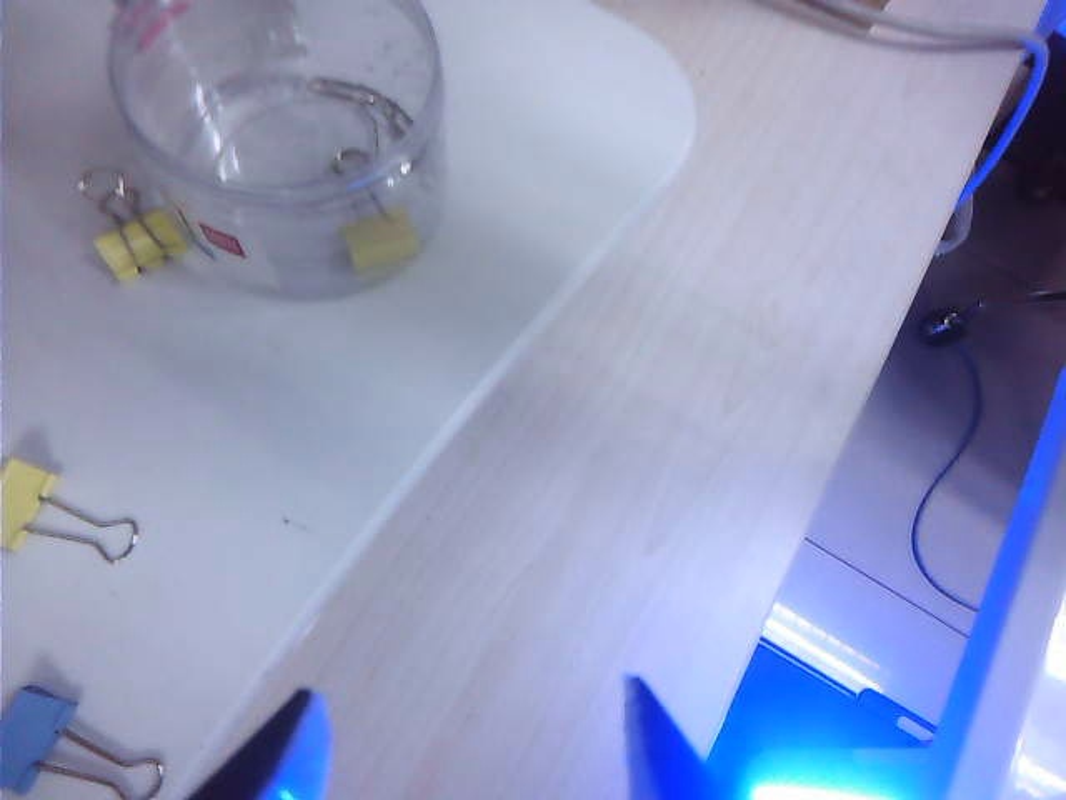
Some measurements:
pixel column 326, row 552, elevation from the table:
5.7 cm
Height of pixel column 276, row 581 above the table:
5.7 cm
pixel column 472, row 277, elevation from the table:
5.7 cm
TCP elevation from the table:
21.3 cm
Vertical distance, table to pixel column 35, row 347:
5.7 cm
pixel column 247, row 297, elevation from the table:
5.8 cm
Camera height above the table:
31.6 cm
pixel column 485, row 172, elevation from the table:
5.8 cm
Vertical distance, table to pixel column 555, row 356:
0.0 cm
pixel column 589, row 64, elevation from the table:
5.8 cm
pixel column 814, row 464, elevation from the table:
0.0 cm
